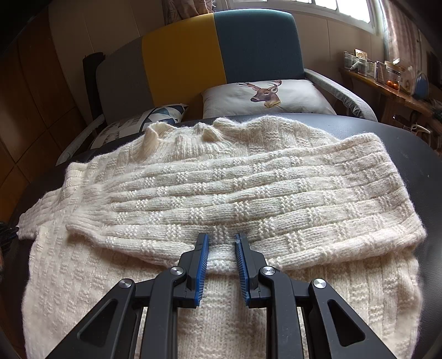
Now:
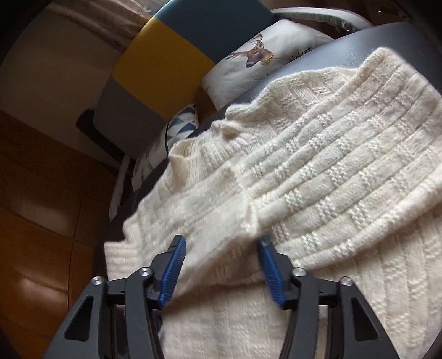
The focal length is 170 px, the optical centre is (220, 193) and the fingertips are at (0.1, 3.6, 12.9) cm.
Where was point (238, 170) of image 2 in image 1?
[202, 165]
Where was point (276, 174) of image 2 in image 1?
[234, 182]
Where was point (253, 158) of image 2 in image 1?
[220, 162]
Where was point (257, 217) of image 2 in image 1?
[203, 211]
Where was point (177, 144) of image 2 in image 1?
[158, 124]
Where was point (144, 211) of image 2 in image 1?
[95, 166]
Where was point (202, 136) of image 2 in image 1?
[182, 129]
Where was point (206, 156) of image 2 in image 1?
[178, 145]
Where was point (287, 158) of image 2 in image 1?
[250, 175]
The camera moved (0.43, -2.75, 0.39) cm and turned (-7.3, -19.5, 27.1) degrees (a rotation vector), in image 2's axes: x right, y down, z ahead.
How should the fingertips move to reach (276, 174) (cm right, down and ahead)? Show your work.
Match in image 1: (234, 182)
Lens distortion: small
Corrected for the turn = (234, 182) rotated by (7.3, 19.5, -27.1) degrees = (282, 138)
Parallax in y = 138 - 174 = -36 px
Pixels from centre = 138 - 193 = -55 px
Depth = (focal length * move down - pixels from centre * move ahead) / parallax = (170 * (-2.75) - (-55) * 0.39) / (-36) = (-467.5 - (-21.45)) / (-36) = -446.05 / (-36) = 12.4 cm
Right of the camera ≈ 4.3 cm
Down from the camera ≈ -1.4 cm
Offset = (right, down, depth) - fingertips = (4.3, -1.4, 12.4) - (0.1, 3.6, 12.9) = (4.2, -5.0, -0.5) cm
Between the fingers? no
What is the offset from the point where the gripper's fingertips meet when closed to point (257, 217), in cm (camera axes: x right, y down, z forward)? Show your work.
Match in image 1: (203, 211)
Lens distortion: small
Corrected for the turn = (203, 211) rotated by (7.3, 19.5, -27.1) degrees = (265, 182)
Parallax in y = 182 - 217 = -35 px
Pixels from centre = 182 - 193 = -11 px
Depth = (focal length * move down - pixels from centre * move ahead) / parallax = (170 * (-2.75) - (-11) * 0.39) / (-35) = (-467.5 - (-4.29)) / (-35) = -463.21 / (-35) = 13.2 cm
Right of the camera = (x - centre x) * depth / focal length = (257 - 220) * 13.2 / 170 = 2.9 cm
Down from the camera = (y - centre y) * depth / focal length = (217 - 193) * 13.2 / 170 = 1.9 cm
Offset = (right, down, depth) - fingertips = (2.9, 1.9, 13.2) - (0.1, 3.6, 12.9) = (2.8, -1.7, 0.3) cm
Between the fingers? maybe
